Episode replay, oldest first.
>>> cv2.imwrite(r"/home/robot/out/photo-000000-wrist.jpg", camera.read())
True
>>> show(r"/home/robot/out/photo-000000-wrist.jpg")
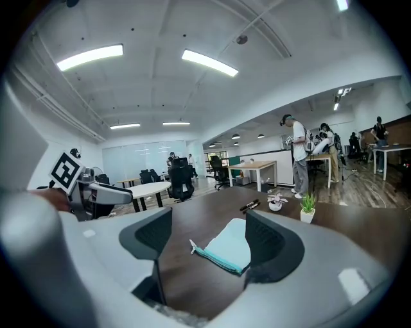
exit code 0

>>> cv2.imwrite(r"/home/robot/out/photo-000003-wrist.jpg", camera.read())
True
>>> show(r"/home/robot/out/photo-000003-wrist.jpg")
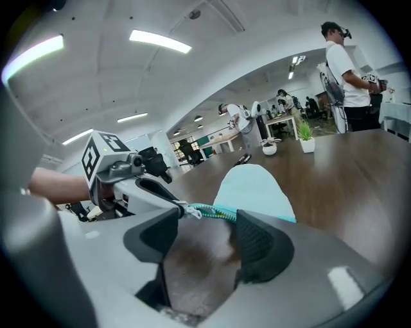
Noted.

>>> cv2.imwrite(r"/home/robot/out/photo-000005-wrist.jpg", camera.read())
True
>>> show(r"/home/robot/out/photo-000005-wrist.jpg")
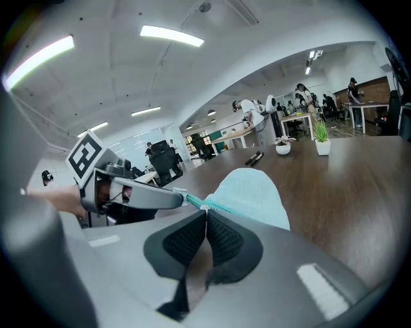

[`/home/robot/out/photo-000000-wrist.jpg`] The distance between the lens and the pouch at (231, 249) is 0.8 ft.
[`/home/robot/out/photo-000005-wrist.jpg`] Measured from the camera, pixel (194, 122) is 17.4 ft away.
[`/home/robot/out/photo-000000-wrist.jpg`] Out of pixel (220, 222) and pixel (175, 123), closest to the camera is pixel (220, 222).
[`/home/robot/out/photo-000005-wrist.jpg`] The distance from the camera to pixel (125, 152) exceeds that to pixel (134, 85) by 3.8 ft.
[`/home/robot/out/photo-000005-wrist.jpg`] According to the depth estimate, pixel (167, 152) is 5.4 ft from the camera.
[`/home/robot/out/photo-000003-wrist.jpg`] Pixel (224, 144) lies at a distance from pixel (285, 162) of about 9.4 ft.
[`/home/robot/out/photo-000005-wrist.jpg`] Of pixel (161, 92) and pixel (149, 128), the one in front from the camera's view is pixel (161, 92).
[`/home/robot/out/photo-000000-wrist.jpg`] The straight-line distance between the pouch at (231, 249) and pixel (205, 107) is 16.8 ft.
